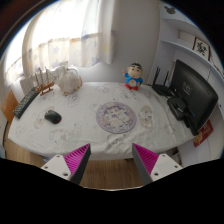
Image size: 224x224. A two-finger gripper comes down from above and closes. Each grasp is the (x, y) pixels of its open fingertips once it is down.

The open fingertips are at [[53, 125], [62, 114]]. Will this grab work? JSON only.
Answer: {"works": false, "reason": "slips"}

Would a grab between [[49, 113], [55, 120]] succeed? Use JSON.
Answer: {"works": false, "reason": "too_narrow"}

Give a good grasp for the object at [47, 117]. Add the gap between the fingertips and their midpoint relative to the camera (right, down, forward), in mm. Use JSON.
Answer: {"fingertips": [[50, 123], [59, 113]], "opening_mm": 85, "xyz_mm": [-316, 37, 413]}

